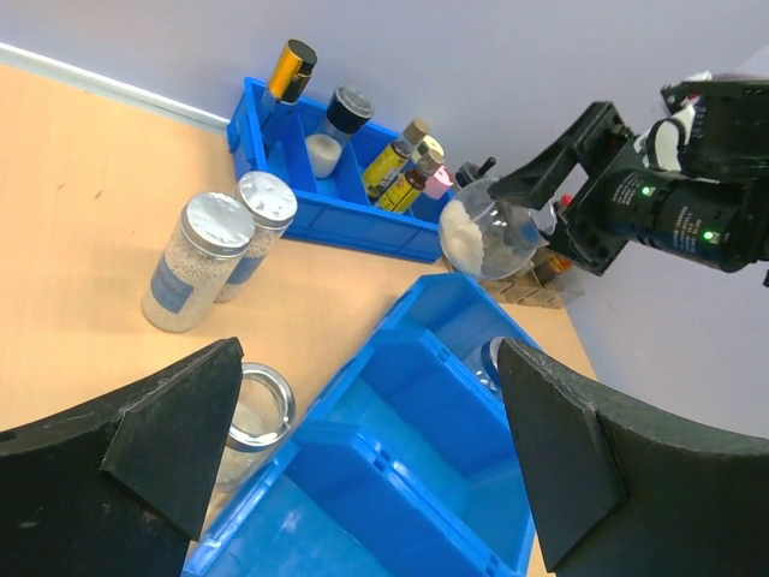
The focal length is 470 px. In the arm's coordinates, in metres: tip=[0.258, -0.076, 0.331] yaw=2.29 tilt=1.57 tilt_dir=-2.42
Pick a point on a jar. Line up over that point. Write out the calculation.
Jar: pixel (481, 231)
Going straight down, the gripper lands at: (142, 539)
Error right in the picture ≈ 0.183 m
Error up in the picture ≈ 0.249 m
Picture right, in the arm's axes = (cos(yaw), sin(yaw)) = (cos(2.29), sin(2.29)) = (-0.659, 0.752)
Picture up, in the arm's axes = (-sin(yaw), cos(yaw)) = (-0.752, -0.659)
Move = error right × picture right + error up × picture up = 0.183 × (-0.659, 0.752) + 0.249 × (-0.752, -0.659) = (-0.308, -0.026) m
Goal = tip + move = (0.258, -0.076) + (-0.308, -0.026) = (-0.050, -0.102) m
Length of the move = √((-0.308)² + (-0.026)²) = 0.309 m
Already lined up (within 0.02 m)? 0.309 ≥ 0.02, so no
